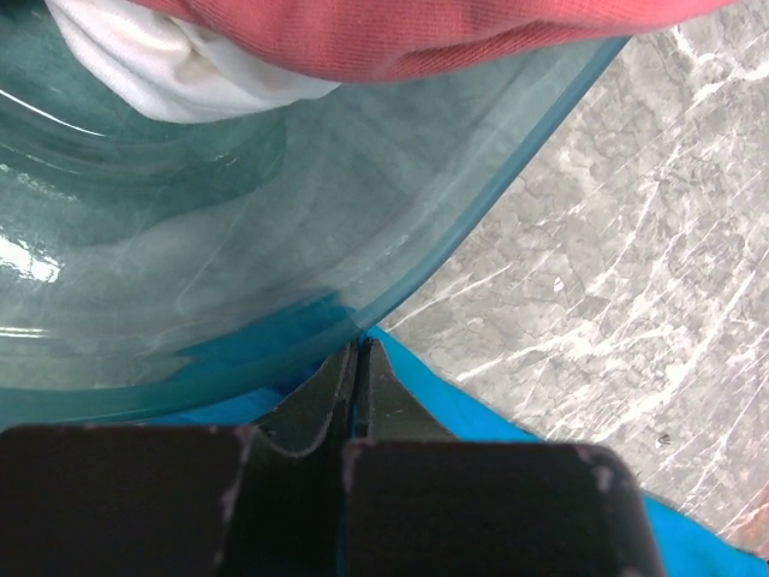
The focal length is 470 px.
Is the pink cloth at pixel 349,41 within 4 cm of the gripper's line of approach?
no
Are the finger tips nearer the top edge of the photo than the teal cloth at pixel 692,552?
Yes.
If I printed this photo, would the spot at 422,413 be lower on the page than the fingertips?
Yes.
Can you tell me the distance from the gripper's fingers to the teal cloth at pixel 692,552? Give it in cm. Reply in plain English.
My estimate: 40.6 cm.
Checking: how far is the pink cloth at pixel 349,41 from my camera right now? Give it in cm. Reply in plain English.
It's roughly 8.1 cm from the lens.
